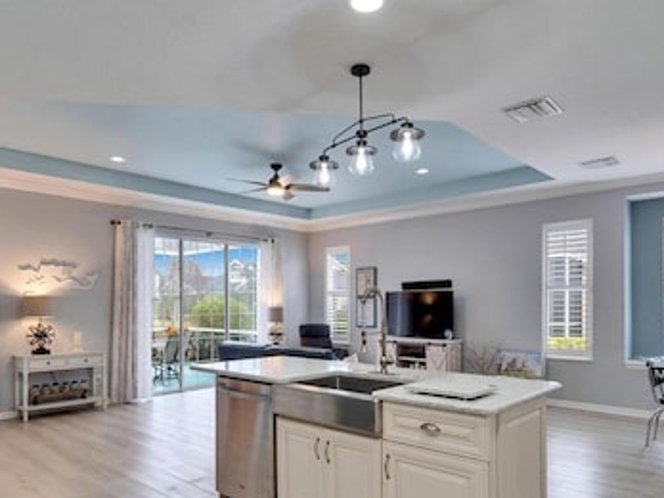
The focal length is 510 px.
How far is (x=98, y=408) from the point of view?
6.39 meters

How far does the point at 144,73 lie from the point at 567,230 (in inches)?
216

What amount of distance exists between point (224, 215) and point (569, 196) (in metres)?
5.10

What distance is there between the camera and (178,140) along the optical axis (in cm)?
552

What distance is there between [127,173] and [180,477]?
4.43m

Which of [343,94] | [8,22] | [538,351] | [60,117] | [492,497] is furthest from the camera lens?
[538,351]

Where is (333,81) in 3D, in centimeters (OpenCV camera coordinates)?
(2, -104, 335)

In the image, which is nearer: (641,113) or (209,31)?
(209,31)

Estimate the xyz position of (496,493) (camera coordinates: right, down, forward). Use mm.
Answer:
(722, 1072, 2119)

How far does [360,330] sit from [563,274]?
3.62 meters

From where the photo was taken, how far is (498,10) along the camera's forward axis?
2597 millimetres

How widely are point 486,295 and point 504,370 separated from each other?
3.66 feet

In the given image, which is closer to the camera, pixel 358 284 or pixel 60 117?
pixel 60 117

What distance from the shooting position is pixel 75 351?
6.43 m

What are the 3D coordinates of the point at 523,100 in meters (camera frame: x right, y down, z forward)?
(1.38, -1.04, 3.77)

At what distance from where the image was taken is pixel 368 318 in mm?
8924

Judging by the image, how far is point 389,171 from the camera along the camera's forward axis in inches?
268

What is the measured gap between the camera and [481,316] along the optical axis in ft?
24.0

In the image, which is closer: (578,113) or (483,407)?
(483,407)

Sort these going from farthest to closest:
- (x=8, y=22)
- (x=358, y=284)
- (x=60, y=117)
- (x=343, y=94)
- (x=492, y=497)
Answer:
1. (x=358, y=284)
2. (x=60, y=117)
3. (x=343, y=94)
4. (x=8, y=22)
5. (x=492, y=497)

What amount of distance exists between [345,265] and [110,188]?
164 inches

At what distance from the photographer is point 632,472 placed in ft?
13.0

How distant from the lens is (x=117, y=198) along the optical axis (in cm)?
703
